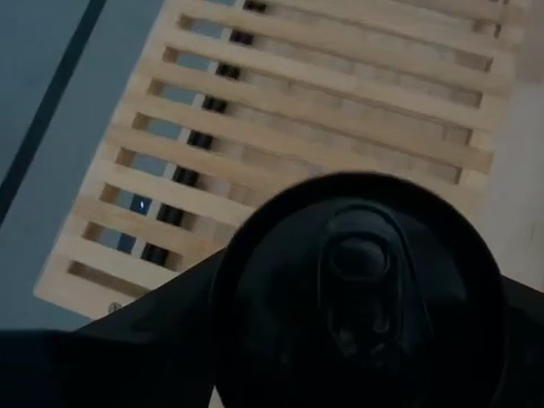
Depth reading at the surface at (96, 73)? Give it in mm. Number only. 1457
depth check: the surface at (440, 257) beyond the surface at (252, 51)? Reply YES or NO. NO
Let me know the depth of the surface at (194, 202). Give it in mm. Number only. 243
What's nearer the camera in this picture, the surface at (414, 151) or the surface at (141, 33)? surface at (414, 151)
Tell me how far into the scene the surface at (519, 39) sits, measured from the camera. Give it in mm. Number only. 233
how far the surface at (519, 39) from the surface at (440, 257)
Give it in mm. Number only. 239
